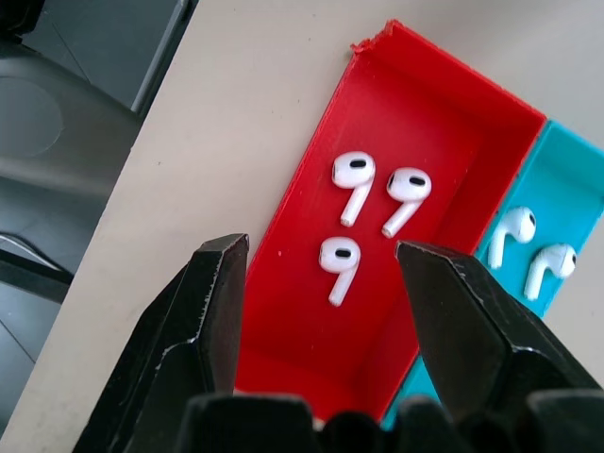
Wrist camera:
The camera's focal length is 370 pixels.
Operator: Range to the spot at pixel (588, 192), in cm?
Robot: Roughly 18.4 cm from the viewpoint.
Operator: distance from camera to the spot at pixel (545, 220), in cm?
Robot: It's roughly 18.4 cm from the lens.
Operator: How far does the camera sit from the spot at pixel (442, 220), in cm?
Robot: I'd estimate 17.7 cm.
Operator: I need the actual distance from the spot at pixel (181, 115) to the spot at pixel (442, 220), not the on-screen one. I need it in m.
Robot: Close to 0.127 m.
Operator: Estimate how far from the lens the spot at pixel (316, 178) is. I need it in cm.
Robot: 16.6 cm, roughly.
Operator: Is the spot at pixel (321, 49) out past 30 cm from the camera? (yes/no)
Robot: no
